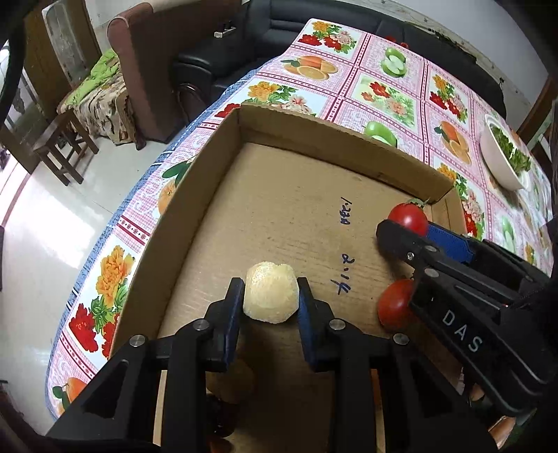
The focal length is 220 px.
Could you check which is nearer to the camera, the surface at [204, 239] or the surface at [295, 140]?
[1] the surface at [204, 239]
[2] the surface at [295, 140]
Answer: 1
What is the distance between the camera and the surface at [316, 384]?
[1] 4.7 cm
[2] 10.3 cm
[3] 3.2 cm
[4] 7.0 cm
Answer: 2
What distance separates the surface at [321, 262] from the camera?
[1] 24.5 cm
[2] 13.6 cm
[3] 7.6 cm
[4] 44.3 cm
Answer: 2
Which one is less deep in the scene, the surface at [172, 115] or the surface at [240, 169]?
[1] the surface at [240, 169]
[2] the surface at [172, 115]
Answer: 1
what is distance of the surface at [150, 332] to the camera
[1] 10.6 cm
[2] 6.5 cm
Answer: 1
